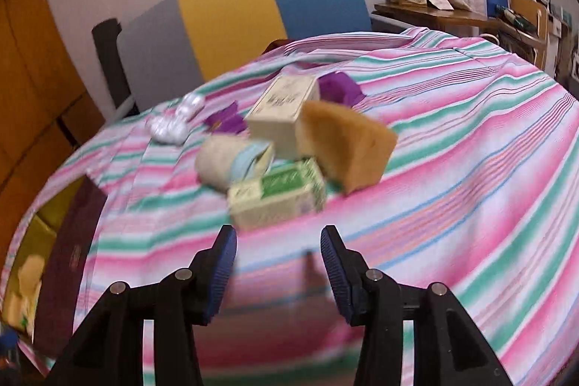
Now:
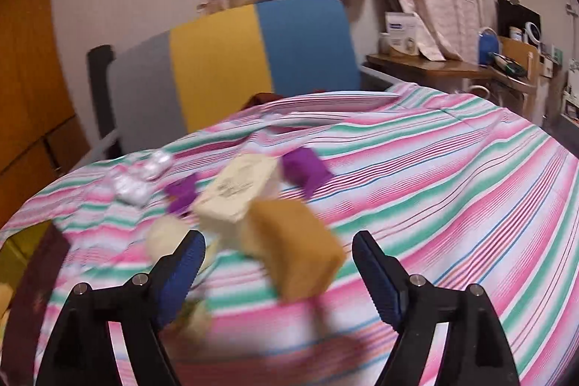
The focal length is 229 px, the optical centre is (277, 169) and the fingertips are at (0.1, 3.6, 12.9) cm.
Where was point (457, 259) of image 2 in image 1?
[485, 155]
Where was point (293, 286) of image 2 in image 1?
[356, 168]
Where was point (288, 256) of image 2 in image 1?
[349, 136]
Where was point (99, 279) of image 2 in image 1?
[146, 210]
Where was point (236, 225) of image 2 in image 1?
[293, 125]
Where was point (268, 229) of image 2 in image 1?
[325, 121]
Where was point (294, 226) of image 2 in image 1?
[349, 116]
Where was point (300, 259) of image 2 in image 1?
[362, 136]
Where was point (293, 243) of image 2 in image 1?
[352, 124]
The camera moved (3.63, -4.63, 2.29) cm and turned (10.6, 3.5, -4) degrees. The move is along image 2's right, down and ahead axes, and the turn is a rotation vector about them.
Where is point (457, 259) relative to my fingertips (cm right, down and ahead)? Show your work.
In image 1: (485, 155)
Lens distortion: too large to triangulate
Estimated depth ~ 13.8 cm
Right of the camera ~ 15.3 cm
Down from the camera ~ 7.6 cm
Offset = (right, down, depth) - fingertips = (15.3, 7.6, 13.8) - (0.1, 3.6, 12.9) = (15.2, 4.0, 0.9) cm
Is that point where the fingertips would close? no
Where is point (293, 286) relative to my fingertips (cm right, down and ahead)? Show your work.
In image 1: (356, 168)
Lens distortion: too large to triangulate
Estimated depth ~ 14.4 cm
Right of the camera ~ 1.2 cm
Down from the camera ~ 8.1 cm
Offset = (right, down, depth) - fingertips = (1.2, 8.1, 14.4) - (0.1, 3.6, 12.9) = (1.1, 4.5, 1.5) cm
Is that point where the fingertips would close? no
